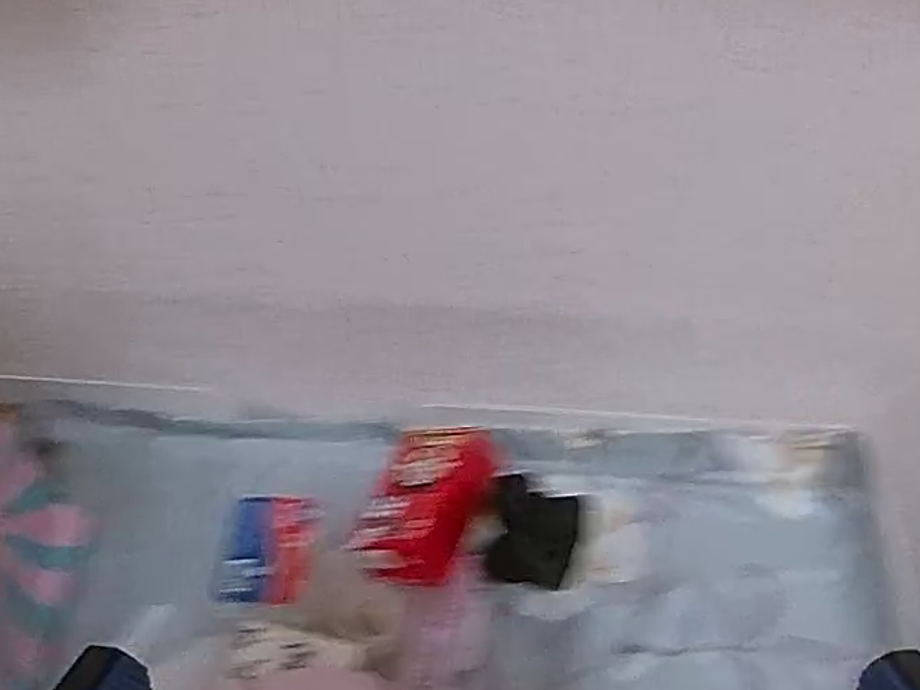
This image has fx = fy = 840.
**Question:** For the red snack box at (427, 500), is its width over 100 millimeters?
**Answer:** no

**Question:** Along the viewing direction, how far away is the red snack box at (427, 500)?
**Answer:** 43 centimeters

